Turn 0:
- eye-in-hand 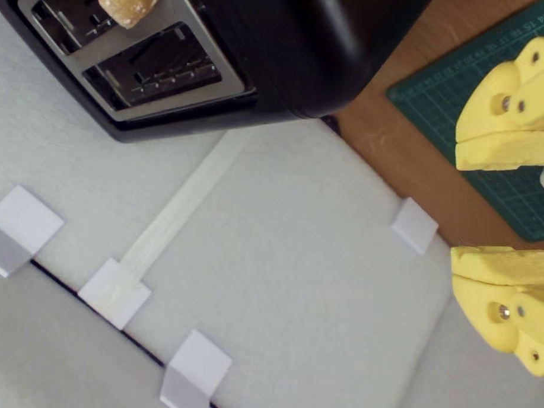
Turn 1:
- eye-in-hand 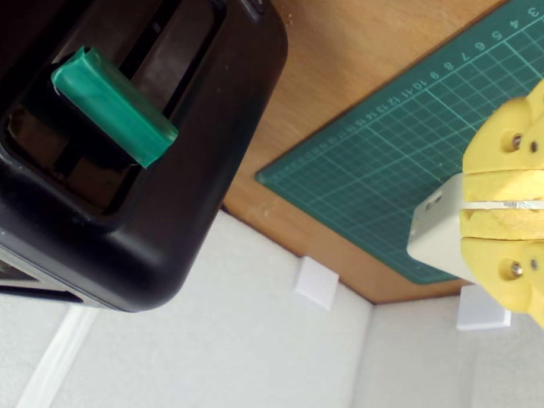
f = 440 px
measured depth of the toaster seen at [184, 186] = 27.3 cm
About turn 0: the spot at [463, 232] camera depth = 77.7 cm
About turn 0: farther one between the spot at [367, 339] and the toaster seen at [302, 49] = The spot at [367, 339]
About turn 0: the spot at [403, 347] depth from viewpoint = 72.7 cm
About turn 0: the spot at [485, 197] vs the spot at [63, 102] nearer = The spot at [63, 102]
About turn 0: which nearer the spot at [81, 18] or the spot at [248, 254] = The spot at [81, 18]
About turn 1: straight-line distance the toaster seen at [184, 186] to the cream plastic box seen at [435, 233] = 31.6 cm
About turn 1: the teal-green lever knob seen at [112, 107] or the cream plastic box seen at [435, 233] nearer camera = The teal-green lever knob
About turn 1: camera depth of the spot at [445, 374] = 63.8 cm
